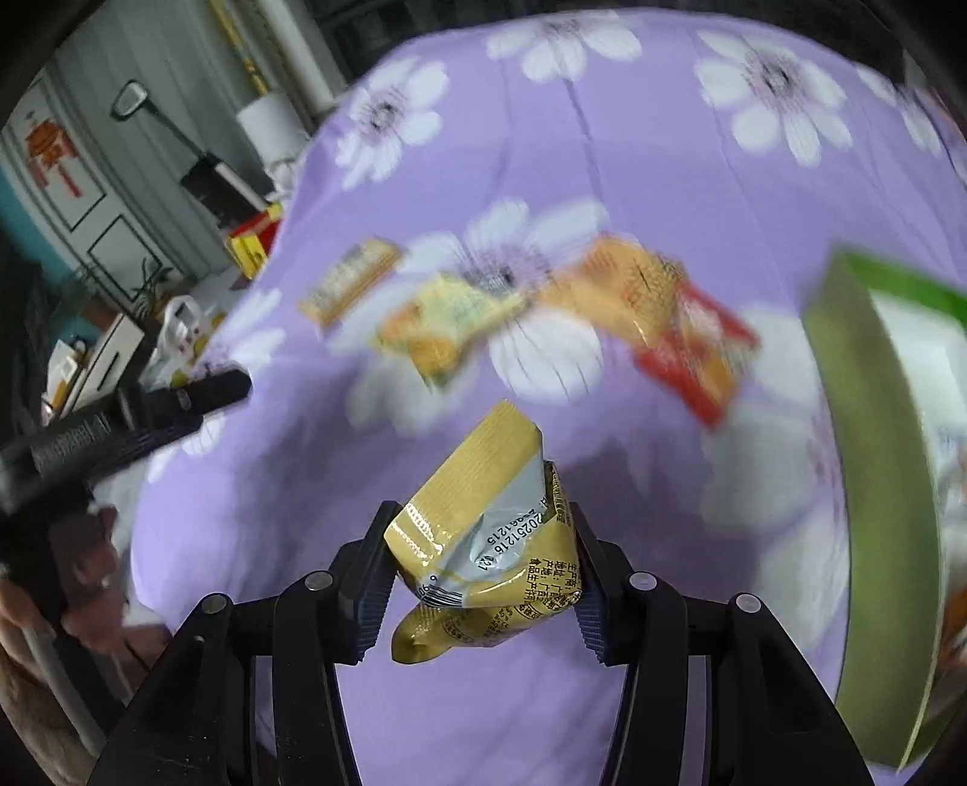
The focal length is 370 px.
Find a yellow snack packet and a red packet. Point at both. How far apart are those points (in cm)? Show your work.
Yellow snack packet: pixel (478, 544), depth ≈ 8.3 cm
Red packet: pixel (706, 347), depth ≈ 17.8 cm
Gap across the image ≈ 14.3 cm
Depth gap = 17.8 - 8.3 = 9.5 cm
Distance = sqrt(gap across the image^2 + depth gap^2) = sqrt(14.3^2 + 9.5^2) = 17.2 cm
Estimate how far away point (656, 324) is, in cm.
19.0
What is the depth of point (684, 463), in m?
0.169
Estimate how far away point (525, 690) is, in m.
0.135
